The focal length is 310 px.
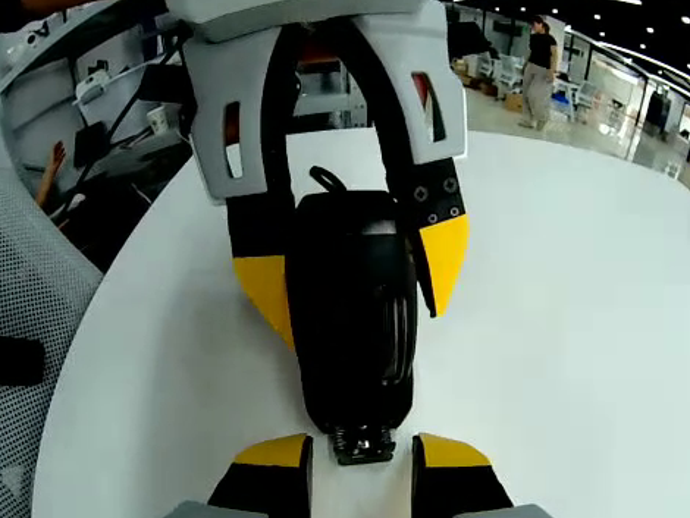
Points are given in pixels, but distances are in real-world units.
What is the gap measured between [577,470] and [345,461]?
118 mm

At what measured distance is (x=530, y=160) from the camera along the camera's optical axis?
1.151 ft

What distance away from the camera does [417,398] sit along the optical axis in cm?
13.9

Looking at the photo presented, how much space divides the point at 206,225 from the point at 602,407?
0.334m

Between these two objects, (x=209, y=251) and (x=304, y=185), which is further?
(x=304, y=185)

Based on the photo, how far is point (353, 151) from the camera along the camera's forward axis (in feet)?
1.303

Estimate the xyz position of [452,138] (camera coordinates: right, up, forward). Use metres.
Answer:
(0.039, 0.046, 0.105)

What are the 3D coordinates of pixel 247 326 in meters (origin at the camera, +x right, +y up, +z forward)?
(-0.060, -0.040, 0.179)

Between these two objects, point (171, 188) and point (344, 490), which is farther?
point (171, 188)

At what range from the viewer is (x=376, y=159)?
0.379 m

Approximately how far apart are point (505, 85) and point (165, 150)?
4.493m

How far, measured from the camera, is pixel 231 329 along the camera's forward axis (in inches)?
7.00

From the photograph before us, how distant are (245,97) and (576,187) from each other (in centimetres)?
38.2

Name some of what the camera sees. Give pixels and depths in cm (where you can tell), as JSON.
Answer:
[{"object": "tape measure", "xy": [351, 305], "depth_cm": 9.7}, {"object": "little metal hook", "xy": [328, 179]}]

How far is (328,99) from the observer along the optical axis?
0.917m

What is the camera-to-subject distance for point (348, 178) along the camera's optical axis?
0.340 metres

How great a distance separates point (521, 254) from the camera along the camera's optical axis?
21.0 cm
